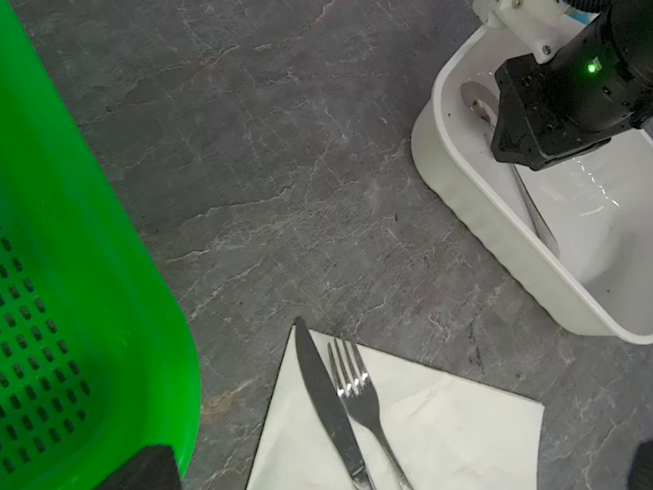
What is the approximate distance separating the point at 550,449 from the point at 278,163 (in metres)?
0.281

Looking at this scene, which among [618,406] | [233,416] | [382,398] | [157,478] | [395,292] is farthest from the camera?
[618,406]

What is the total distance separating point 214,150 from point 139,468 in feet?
0.809

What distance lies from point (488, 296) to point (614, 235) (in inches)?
5.96

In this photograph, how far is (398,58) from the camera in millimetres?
379

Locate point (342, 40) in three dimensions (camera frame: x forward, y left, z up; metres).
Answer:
(0.368, -0.014, 0.156)

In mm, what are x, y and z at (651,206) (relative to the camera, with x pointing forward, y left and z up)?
(376, -291, 32)

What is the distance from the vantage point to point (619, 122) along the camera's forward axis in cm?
26.1

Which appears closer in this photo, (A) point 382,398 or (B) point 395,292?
(A) point 382,398

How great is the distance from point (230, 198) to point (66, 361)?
121 millimetres

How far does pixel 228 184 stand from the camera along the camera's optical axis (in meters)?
0.317

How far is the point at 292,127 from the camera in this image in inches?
13.36

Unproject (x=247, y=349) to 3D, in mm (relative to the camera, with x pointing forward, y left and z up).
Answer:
(298, 46, -58)

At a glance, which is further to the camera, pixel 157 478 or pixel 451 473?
pixel 451 473

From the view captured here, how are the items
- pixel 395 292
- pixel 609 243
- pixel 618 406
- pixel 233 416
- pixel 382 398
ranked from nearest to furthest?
pixel 233 416
pixel 382 398
pixel 395 292
pixel 618 406
pixel 609 243

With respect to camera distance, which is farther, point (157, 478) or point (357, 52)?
point (357, 52)

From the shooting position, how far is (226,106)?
329 mm

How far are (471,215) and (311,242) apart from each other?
12.2cm

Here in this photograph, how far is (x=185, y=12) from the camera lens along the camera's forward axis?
33.6 cm

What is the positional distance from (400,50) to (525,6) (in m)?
0.112

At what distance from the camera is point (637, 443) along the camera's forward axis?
36.0 centimetres

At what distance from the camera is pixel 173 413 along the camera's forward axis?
18.9 centimetres

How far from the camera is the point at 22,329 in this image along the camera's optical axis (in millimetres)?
266
